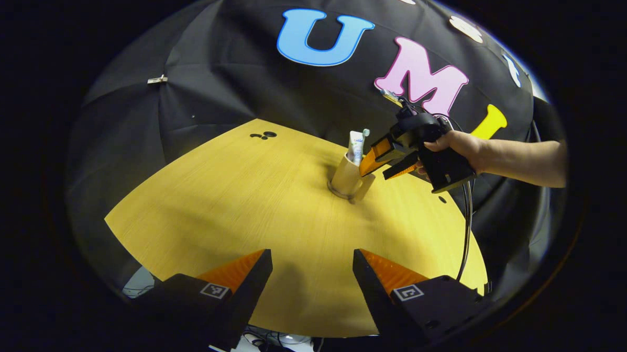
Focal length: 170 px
> Please tell me the depth of the surface at 343,185 as seen from the camera. [millimetres] No need to be exact. Tell me briefly.
Its depth is about 412 millimetres.
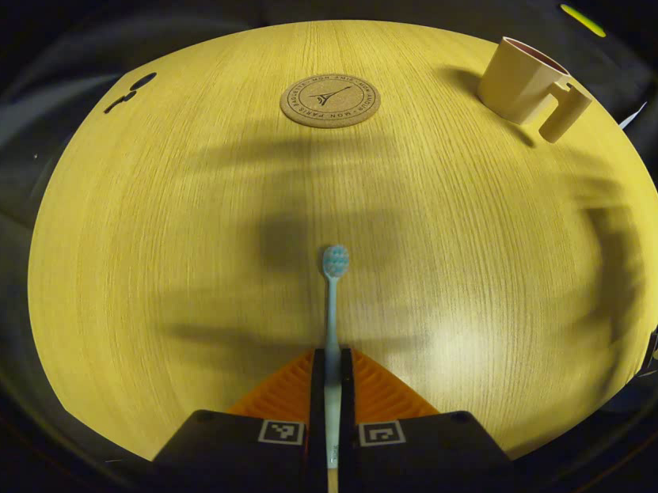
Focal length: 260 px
> Please tell me the depth of the surface at 438,134 as seen from the camera. [millimetres] No need to be exact. Tell me briefly.
Its depth is about 180 millimetres.
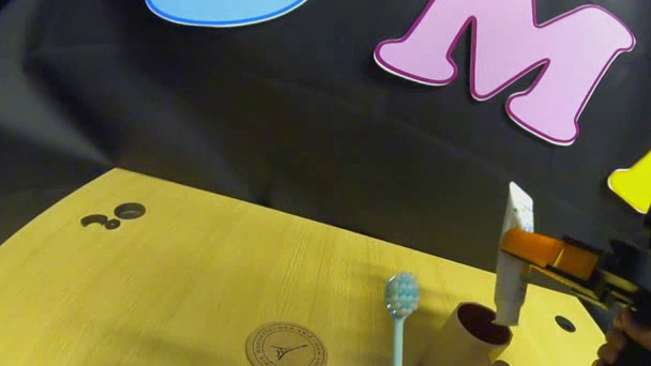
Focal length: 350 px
> Please tell me the depth of the surface at 519,73 as seen from the camera. [millimetres] No need to be exact. Tell me briefly.
Its depth is about 442 millimetres.
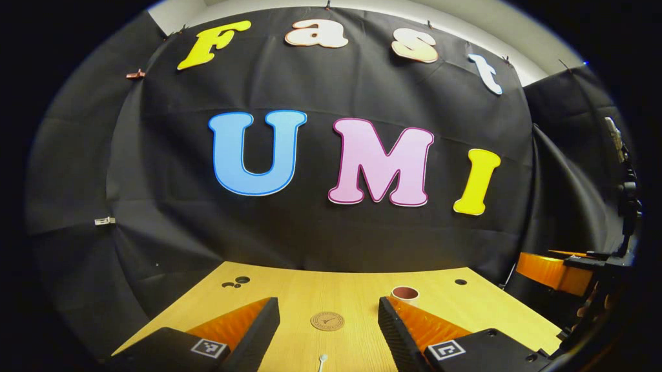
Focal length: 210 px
> Please tell me the depth of the surface at 201,155 as seen from the camera. [millimetres] No need to be exact. Tell me briefly.
Its depth is about 614 millimetres.
